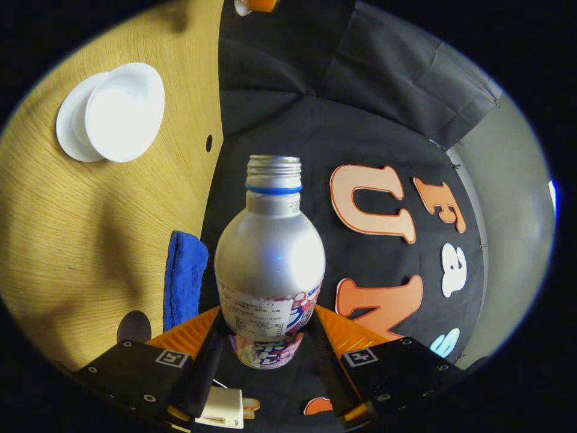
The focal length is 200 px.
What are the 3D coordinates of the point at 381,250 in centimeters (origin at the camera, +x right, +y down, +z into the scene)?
(26.6, 10.6, 49.9)

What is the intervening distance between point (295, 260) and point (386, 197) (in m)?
0.60

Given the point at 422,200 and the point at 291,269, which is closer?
the point at 291,269

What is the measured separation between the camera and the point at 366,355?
0.06m

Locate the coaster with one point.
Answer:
[134,326]

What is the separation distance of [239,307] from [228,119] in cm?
76.7

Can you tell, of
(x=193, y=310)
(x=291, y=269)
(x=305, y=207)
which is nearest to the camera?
(x=291, y=269)

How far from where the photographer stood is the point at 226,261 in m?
0.09

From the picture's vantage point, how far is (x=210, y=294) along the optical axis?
1.389ft

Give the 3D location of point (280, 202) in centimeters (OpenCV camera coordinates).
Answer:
(-0.3, -0.7, 8.9)

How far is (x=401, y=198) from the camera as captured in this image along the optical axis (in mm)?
595

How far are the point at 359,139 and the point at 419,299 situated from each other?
2.226ft

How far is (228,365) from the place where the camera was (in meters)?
0.35

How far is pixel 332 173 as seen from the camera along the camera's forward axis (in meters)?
0.59

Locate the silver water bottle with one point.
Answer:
[269,264]

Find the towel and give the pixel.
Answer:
(184,276)

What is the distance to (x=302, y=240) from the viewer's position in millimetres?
92

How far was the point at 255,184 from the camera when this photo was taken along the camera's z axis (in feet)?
0.29

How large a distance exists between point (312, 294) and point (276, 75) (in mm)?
828

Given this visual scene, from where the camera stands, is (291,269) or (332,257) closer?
(291,269)

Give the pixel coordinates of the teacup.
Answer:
[125,111]
